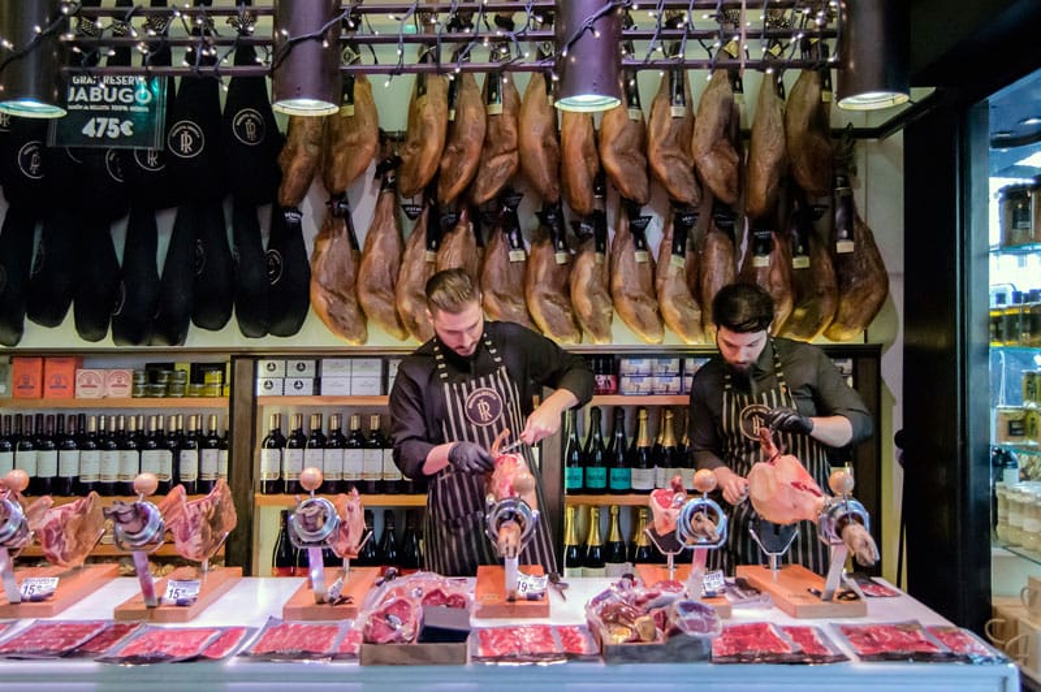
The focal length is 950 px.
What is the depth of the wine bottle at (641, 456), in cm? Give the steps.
Endpoints: (643, 408), (642, 493)
Actual size ~ 38.5 cm
Size in pixels = sqrt((643 - 642)**2 + (493 - 408)**2) = 85 px
Distance from the camera = focal length * actual size / size in pixels = 950 * 38.5 / 85 = 430.3 cm
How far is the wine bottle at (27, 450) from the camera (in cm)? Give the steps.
Endpoints: (29, 415), (29, 485)
Actual size ~ 30.8 cm
Size in pixels = 485 - 415 = 70 px
Distance from the camera = focal length * actual size / size in pixels = 950 * 30.8 / 70 = 418.0 cm
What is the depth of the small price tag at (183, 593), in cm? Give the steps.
Endpoints: (163, 592), (199, 592)
Actual size ~ 8.6 cm
Size in pixels = 199 - 163 = 36 px
Distance from the camera = focal length * actual size / size in pixels = 950 * 8.6 / 36 = 226.9 cm
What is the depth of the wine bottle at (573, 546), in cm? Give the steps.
Endpoints: (572, 505), (572, 577)
Actual size ~ 32.0 cm
Size in pixels = 577 - 505 = 72 px
Distance from the camera = focal length * actual size / size in pixels = 950 * 32.0 / 72 = 422.2 cm
